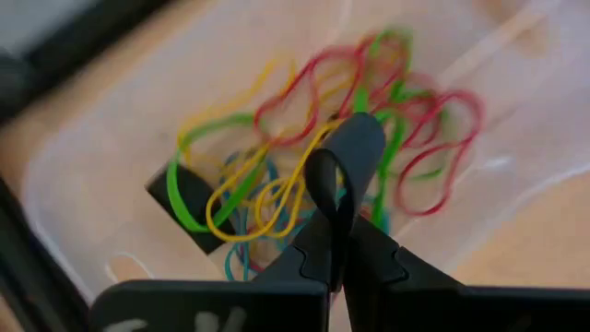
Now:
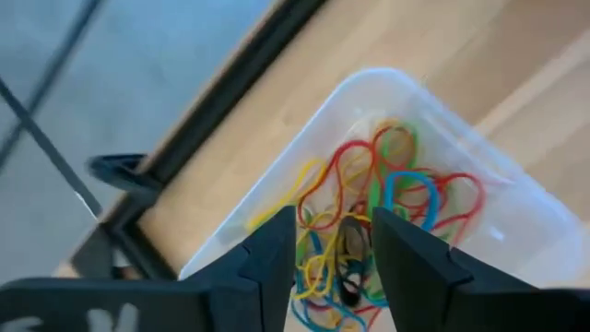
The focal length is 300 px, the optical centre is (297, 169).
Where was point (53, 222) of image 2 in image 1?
out of view
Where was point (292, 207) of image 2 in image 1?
on the gripper
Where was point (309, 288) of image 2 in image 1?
[260, 229]
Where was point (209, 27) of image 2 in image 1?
hidden
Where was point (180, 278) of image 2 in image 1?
[42, 228]
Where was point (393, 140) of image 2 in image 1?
[382, 51]
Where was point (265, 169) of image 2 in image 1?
[213, 72]
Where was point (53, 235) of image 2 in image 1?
out of view
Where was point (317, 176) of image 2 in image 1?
[285, 85]
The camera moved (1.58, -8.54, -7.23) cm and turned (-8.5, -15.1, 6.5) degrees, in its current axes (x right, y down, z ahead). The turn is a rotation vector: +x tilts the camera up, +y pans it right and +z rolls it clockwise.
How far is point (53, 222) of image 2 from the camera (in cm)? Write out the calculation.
Same point in image 1: out of view, so can't triangulate
Depth by eye ≈ 148.3 cm
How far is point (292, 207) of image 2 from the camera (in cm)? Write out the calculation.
Same point in image 1: it moves with the camera, so can't triangulate
Depth by eye ≈ 10.5 cm
